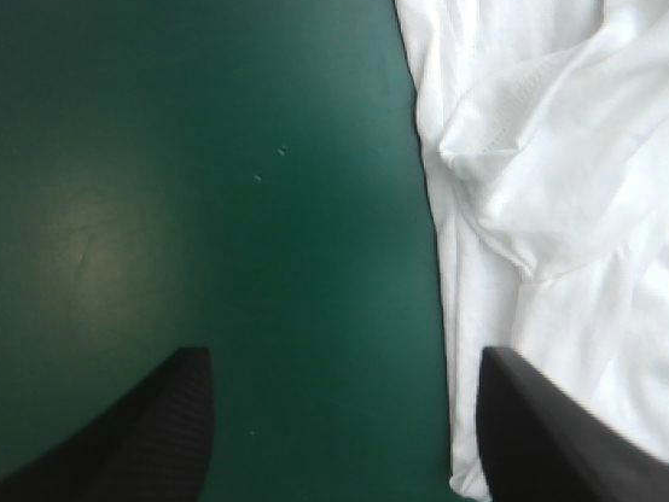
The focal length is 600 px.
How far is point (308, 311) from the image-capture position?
24.5 centimetres

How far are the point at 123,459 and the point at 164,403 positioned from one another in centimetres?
1.5

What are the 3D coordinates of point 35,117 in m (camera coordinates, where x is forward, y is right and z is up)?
(0.231, -0.114, 0.051)

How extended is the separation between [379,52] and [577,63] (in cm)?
7.3

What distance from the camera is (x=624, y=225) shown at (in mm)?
229

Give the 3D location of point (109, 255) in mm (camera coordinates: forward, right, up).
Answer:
(242, -90, -2)

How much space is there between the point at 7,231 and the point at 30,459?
0.320 feet

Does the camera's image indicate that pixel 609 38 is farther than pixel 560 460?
Yes

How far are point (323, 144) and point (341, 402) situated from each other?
10.8 cm

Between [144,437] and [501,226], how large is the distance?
174 millimetres

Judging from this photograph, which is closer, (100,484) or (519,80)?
(100,484)

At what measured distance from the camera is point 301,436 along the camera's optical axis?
258mm

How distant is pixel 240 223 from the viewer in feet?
0.780

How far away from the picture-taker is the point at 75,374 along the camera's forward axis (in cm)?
25.4

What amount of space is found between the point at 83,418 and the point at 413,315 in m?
0.145

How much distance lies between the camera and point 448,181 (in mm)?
231

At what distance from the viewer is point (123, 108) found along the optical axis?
0.752 feet

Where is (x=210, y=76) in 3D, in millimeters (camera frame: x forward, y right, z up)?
(225, -47, 66)

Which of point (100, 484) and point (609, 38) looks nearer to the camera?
point (100, 484)

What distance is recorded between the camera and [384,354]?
0.249m

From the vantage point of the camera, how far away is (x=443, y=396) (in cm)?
25.2
